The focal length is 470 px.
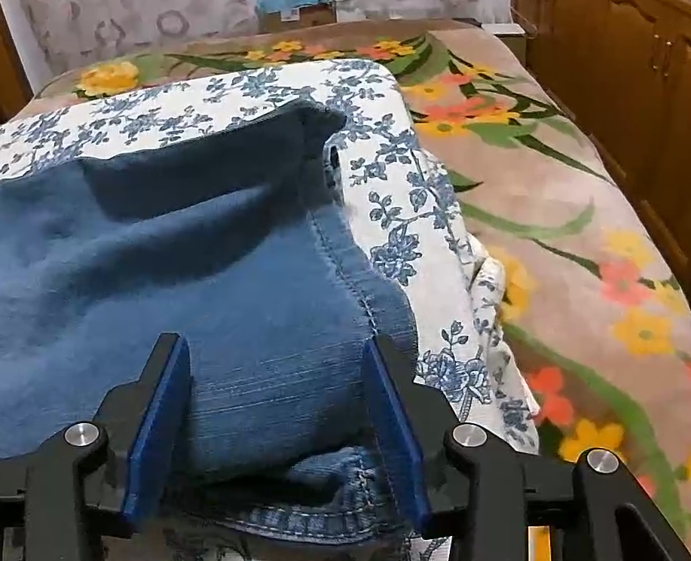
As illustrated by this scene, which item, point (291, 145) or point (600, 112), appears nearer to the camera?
point (291, 145)

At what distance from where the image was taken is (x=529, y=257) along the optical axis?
56.7 centimetres

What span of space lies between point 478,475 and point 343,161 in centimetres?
23.5

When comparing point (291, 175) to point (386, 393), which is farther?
point (291, 175)

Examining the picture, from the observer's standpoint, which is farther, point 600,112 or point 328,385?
point 600,112

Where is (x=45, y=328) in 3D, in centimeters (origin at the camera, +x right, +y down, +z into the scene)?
(-11.9, 2.2, 15.7)

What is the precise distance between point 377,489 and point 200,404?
0.053m

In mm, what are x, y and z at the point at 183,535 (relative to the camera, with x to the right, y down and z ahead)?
(-53, 92, 138)

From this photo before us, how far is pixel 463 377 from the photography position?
0.582ft

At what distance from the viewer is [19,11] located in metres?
1.551

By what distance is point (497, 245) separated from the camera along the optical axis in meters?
0.587

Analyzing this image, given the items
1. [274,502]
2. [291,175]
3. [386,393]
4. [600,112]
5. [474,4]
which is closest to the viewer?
[386,393]

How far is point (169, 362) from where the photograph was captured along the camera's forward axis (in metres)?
0.104

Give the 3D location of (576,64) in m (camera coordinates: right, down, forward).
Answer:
(0.868, -0.742, 1.398)

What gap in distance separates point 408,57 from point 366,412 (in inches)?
45.00

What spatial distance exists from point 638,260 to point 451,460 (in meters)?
0.621

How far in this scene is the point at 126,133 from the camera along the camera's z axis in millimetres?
342

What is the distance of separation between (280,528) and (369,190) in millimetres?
190

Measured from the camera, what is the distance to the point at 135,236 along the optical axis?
0.182 metres

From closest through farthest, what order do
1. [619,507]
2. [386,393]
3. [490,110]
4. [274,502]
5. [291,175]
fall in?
[619,507] → [386,393] → [274,502] → [291,175] → [490,110]

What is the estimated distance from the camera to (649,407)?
411mm

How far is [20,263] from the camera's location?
208 mm
